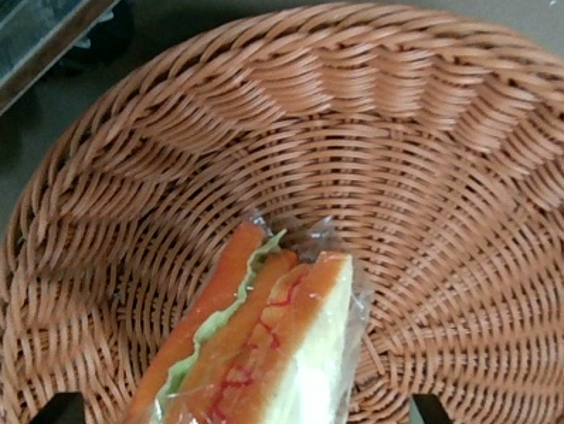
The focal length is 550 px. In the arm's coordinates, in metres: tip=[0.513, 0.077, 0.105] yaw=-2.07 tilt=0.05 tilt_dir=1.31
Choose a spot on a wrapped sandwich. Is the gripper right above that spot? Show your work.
Wrapped sandwich: at (247, 404)
Spot straight below the gripper: (252, 403)
Gap right in the image ≈ -0.001 m
Gap up in the image ≈ 0.000 m
Image right, in the arm's axes = (cos(yaw), sin(yaw)) = (cos(-2.07), sin(-2.07)) = (-0.479, -0.878)
Image up, in the arm's axes = (-sin(yaw), cos(yaw)) = (0.878, -0.479)
Move = gap right × image right + gap up × image up = -0.001 × (-0.479, -0.878) + 0.000 × (0.878, -0.479) = (0.000, 0.001) m
Goal = tip + move = (0.513, 0.077) + (0.000, 0.001) = (0.513, 0.078) m
Distance to move = √(0.000² + 0.001²) = 0.001 m
Lined up (within 0.02 m)? 0.001 < 0.02, so yes
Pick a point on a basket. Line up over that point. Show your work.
Basket: at (515, 206)
Spot straight below the gripper: (252, 403)
Gap right in the image ≈ 0.106 m
Gap up in the image ≈ 0.046 m
Image right, in the arm's axes = (cos(yaw), sin(yaw)) = (cos(-2.07), sin(-2.07)) = (-0.479, -0.878)
Image up, in the arm's axes = (-sin(yaw), cos(yaw)) = (0.878, -0.479)
Move = gap right × image right + gap up × image up = 0.106 × (-0.479, -0.878) + 0.046 × (0.878, -0.479) = (-0.010, -0.115) m
Goal = tip + move = (0.513, 0.077) + (-0.010, -0.115) = (0.503, -0.038) m
Distance to move = √((-0.010)² + (-0.115)²) = 0.115 m
Already lined up (within 0.02 m)? 0.115 ≥ 0.02, so no
